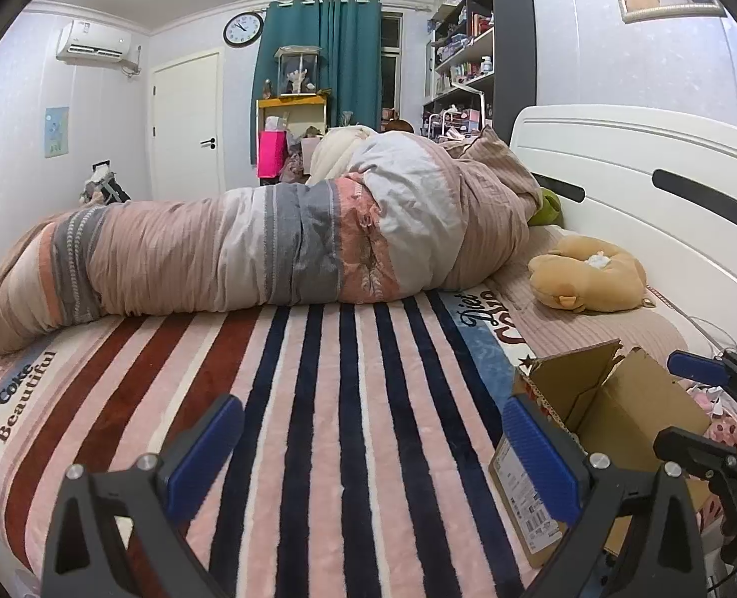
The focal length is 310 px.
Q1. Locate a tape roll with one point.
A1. I can't answer that: there isn't a tape roll in the photo.

Q2. Locate the rolled striped duvet and estimate the distance from the camera (cm).
A2. x=285, y=248, 57.1 cm

Q3. What's nearer the camera in this picture, pixel x=500, y=445 or the striped blanket at x=325, y=393?
A3. pixel x=500, y=445

Q4. Which of the two, pixel x=484, y=65 or pixel x=574, y=153, is further from the camera?
A4. pixel x=484, y=65

Q5. How far is pixel x=362, y=565 to the tan plush toy at x=590, y=280?
A5. 58.2 cm

Q6. Report the depth value at pixel x=250, y=340.
A6. 55.0 cm

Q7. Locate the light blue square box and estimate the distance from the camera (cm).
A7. I'd need a view that shows the light blue square box, and this one doesn't.

